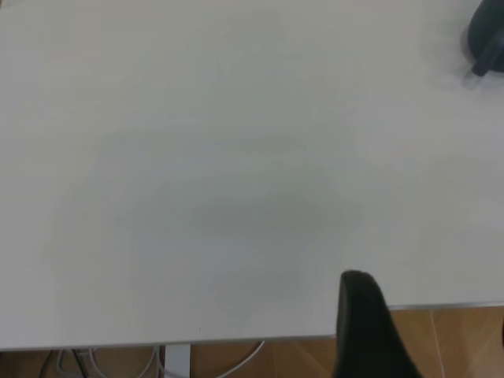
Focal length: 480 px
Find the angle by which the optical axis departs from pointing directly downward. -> 26°
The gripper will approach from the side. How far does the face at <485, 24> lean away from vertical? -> 1°
